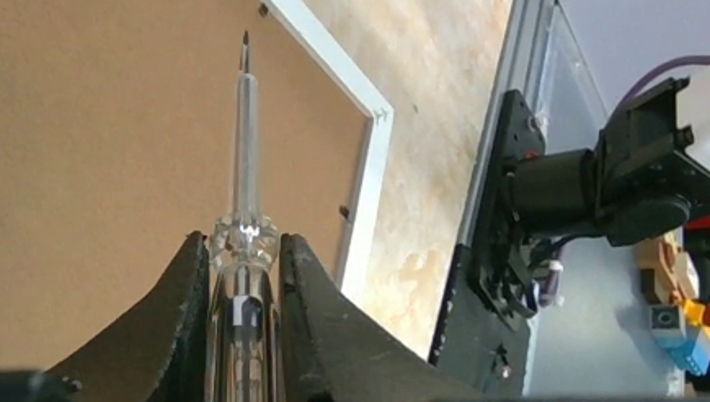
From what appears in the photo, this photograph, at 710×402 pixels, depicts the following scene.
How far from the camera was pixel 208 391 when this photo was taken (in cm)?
11.0

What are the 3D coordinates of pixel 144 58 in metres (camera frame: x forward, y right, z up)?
(0.273, -0.085, 0.058)

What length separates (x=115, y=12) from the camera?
0.26m

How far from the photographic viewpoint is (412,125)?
18.33 inches

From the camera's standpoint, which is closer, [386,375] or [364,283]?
[386,375]

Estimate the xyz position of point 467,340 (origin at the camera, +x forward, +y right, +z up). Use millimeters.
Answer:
(481, 71, -90)

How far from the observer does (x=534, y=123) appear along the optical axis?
63.0 cm

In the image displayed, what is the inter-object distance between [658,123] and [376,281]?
0.707 feet

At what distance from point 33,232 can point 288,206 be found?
0.14 meters

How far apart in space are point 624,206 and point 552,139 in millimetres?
208

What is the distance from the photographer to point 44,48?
0.761 feet

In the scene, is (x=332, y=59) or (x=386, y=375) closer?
(x=386, y=375)

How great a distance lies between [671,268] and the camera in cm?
90.5

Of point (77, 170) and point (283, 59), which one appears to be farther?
point (283, 59)

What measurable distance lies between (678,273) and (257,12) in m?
0.76

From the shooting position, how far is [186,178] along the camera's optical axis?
28.5cm

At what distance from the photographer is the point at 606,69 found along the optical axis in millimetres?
845

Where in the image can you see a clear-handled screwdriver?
(247, 144)
